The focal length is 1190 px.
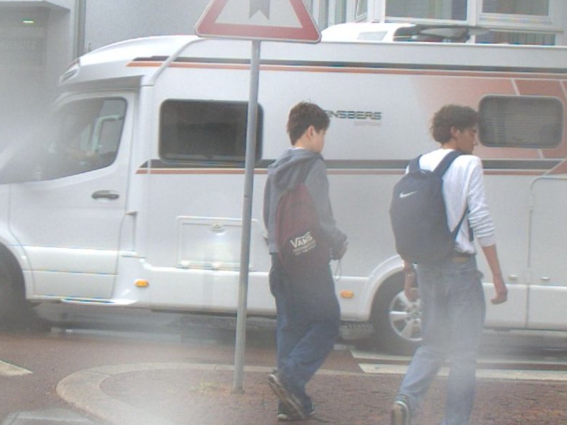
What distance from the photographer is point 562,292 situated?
1054 cm

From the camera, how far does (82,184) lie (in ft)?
34.7

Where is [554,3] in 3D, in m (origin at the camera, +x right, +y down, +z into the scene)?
(3.68, -2.74, 16.65)

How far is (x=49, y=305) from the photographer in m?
10.6

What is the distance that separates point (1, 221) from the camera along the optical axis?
10.6 metres

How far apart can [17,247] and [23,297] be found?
49 centimetres

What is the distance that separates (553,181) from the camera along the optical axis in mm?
10544

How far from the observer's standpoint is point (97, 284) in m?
10.6

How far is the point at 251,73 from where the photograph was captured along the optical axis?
34.5 feet

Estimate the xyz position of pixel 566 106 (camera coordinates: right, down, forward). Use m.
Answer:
(2.43, -0.88, 10.61)

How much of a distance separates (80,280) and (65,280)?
15 cm

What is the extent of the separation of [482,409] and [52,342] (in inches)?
174

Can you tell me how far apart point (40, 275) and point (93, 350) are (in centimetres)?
97

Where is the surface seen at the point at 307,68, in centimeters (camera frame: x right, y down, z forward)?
(21, -121, 1050)

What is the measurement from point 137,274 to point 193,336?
745 millimetres

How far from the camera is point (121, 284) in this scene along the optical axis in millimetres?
10611

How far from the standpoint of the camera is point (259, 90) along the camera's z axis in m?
10.5
